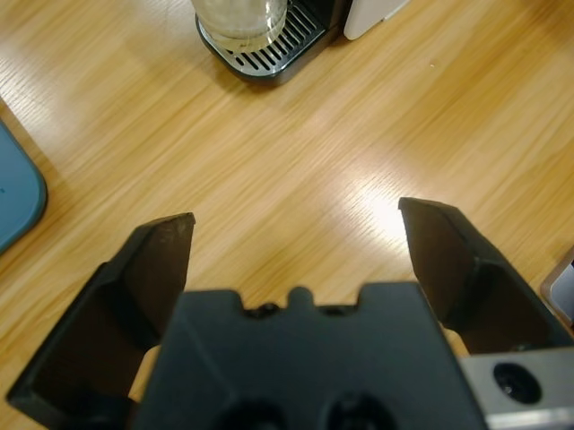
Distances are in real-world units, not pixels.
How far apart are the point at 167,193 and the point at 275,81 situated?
0.125m

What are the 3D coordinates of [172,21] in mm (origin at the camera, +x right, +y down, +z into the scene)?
(-101, -178, 221)

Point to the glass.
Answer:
[240,18]

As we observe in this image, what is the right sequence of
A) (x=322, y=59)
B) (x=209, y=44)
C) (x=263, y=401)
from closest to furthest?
(x=263, y=401) < (x=209, y=44) < (x=322, y=59)

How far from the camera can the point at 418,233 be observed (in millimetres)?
105

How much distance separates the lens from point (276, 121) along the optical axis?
0.225 meters

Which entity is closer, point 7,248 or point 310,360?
point 310,360

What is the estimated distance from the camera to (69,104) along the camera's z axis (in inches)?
8.38

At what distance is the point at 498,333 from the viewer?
0.234 feet

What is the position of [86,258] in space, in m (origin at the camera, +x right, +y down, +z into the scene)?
(-0.164, 0.021, 0.211)

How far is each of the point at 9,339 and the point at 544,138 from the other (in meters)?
0.494

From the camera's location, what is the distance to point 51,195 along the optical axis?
210 millimetres

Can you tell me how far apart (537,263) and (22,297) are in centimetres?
43.8

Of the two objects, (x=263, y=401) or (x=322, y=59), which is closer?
(x=263, y=401)

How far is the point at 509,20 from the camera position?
244 mm

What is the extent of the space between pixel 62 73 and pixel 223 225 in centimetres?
18.2

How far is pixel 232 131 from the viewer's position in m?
0.222

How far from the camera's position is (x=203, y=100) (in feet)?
0.725
